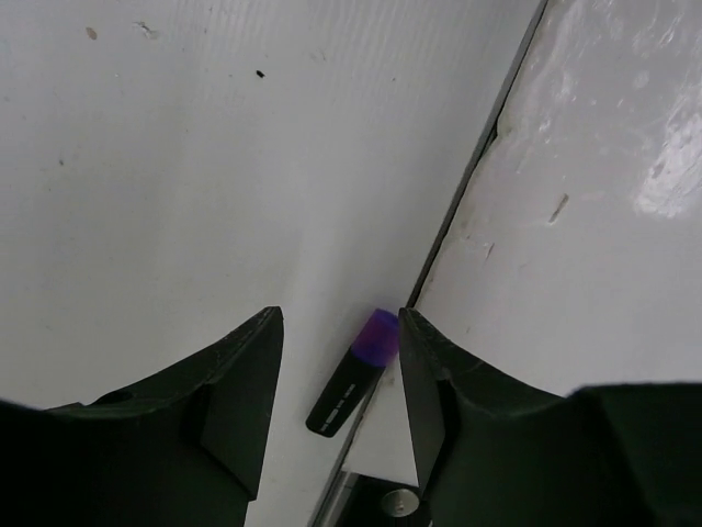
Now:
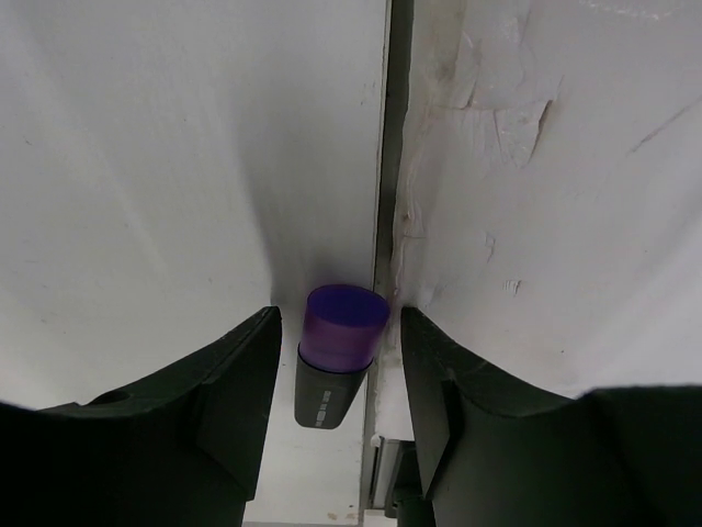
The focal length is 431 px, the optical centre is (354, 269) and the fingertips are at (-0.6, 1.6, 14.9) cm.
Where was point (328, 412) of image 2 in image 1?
[340, 412]
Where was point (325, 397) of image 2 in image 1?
[347, 392]
